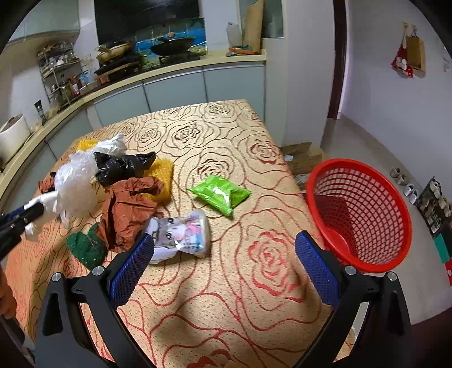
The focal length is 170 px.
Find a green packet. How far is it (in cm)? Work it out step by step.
Position in the image: (217, 190)
Edges: (210, 204), (227, 179)
Apparent size = sqrt((227 - 210)**2 + (204 - 179)**2) = 30 px
True size ~ 3.6 cm
Distance = focal length * true size / apparent size = 170 * 3.6 / 30 = 20.4 cm
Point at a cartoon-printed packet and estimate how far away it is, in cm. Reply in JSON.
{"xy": [187, 234], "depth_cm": 15.0}
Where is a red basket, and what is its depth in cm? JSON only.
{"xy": [361, 216], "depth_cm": 27.9}
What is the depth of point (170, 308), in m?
0.127
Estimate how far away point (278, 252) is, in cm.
16.1
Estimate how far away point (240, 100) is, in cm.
46.4
